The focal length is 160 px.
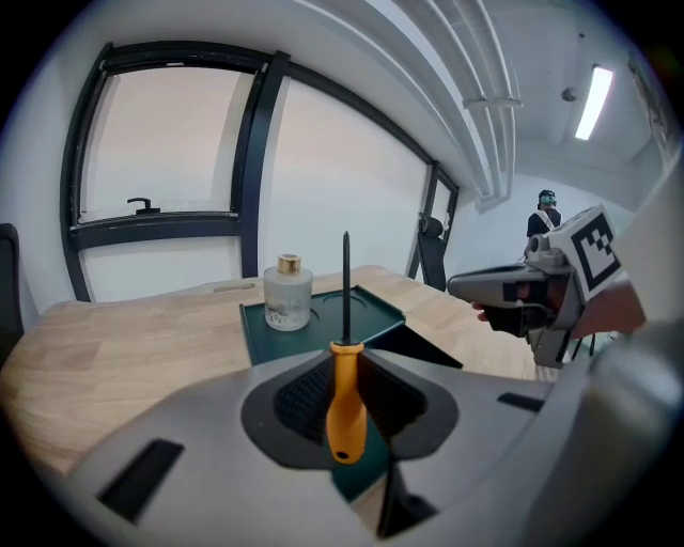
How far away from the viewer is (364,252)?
1241 millimetres

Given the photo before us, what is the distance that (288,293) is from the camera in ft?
0.602

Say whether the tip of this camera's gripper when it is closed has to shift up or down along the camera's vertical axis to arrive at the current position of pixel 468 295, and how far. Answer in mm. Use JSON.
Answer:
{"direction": "up", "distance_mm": 31}

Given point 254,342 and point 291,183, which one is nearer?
point 254,342

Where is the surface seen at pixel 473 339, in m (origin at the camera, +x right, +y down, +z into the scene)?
(0.314, 0.157, 0.307)

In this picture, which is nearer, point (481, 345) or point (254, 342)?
point (254, 342)

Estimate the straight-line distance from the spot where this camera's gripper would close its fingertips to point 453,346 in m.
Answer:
0.310

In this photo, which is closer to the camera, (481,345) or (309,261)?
(481,345)

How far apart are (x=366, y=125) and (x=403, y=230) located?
95.2cm

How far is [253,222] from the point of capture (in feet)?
2.042

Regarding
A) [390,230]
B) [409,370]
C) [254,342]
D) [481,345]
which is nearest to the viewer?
[409,370]

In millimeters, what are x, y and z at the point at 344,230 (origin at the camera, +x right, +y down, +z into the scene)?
(16, -285, 1043)

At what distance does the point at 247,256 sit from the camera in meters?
0.651

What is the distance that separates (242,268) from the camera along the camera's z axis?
650mm

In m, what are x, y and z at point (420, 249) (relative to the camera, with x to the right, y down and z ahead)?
(0.481, -0.148, 0.931)

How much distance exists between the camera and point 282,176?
27.35 inches

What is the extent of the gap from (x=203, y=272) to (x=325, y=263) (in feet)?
2.230

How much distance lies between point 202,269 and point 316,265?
62.0 cm

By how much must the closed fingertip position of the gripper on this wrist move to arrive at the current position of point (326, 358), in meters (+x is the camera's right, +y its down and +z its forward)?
(-0.018, 0.000, -0.015)

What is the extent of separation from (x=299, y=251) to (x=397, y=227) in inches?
36.93

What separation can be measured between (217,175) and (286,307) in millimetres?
717

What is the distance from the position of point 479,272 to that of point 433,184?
1.826m

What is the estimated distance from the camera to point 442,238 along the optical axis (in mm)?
2198

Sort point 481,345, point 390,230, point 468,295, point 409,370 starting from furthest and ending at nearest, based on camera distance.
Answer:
point 390,230, point 481,345, point 468,295, point 409,370

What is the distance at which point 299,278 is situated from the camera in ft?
0.630

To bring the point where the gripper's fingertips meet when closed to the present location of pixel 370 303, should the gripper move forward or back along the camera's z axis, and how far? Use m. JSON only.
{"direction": "forward", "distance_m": 0.183}

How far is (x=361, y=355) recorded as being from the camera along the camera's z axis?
10.0cm
